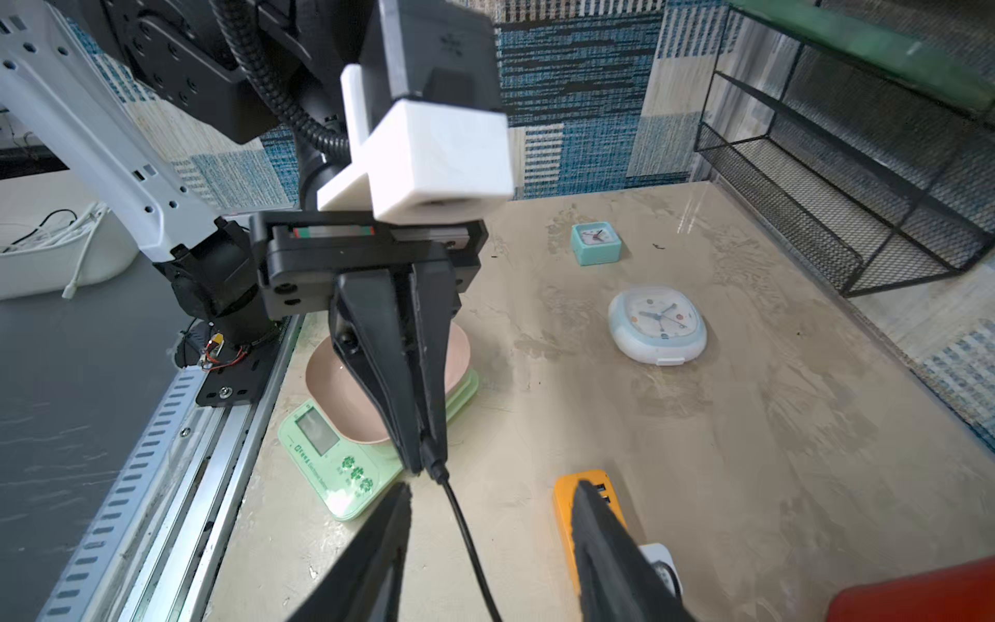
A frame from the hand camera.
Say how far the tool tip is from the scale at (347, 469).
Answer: Roughly 286 millimeters.
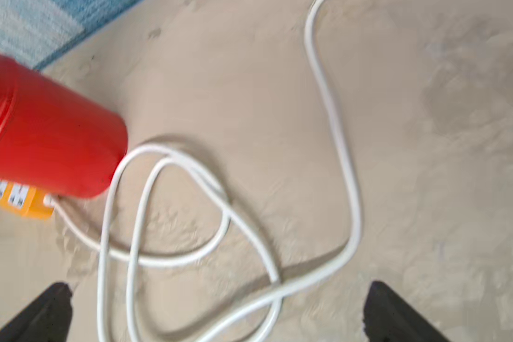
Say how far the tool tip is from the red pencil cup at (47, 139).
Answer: Roughly 252 millimeters.
